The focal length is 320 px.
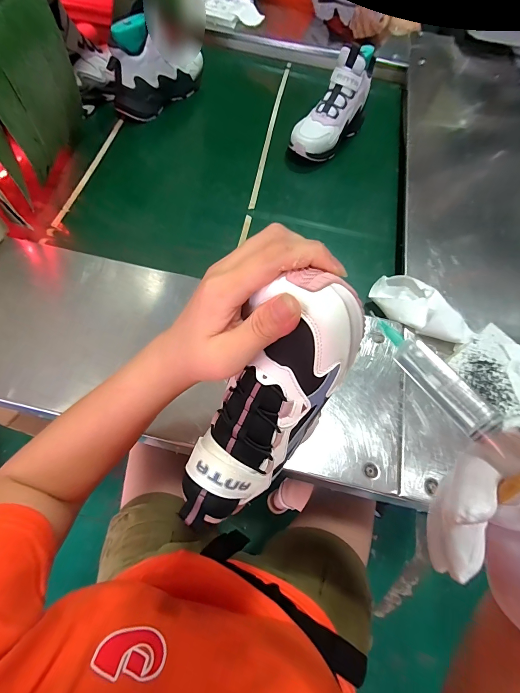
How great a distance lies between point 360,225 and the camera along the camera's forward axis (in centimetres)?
60.6

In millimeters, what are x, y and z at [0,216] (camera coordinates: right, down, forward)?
(-381, -191, 473)

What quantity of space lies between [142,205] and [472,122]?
0.914m

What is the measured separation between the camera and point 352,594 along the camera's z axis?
1.479ft

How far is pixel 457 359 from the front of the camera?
0.427 m

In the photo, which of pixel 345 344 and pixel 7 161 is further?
pixel 7 161

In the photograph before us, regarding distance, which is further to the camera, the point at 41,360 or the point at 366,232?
the point at 366,232

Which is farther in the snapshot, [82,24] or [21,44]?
[82,24]

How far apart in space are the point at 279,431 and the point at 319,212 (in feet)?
1.622

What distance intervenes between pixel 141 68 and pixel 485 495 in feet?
2.740

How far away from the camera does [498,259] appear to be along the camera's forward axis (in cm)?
55.0

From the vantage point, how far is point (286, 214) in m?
0.589

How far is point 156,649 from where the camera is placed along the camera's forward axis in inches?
8.15

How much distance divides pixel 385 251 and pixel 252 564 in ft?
1.762

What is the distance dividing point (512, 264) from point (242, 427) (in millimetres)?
574

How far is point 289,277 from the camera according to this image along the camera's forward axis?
18.6 centimetres

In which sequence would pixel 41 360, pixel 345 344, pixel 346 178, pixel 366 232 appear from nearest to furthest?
pixel 345 344
pixel 41 360
pixel 366 232
pixel 346 178

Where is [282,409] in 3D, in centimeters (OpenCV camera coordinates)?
(1.6, 4.3, 22.3)

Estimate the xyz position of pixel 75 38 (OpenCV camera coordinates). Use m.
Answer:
(-0.354, -0.592, 0.620)

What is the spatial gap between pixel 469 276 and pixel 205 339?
0.521 metres

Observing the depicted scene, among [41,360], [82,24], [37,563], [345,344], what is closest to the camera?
[345,344]

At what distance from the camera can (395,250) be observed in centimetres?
58.0

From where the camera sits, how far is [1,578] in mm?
198
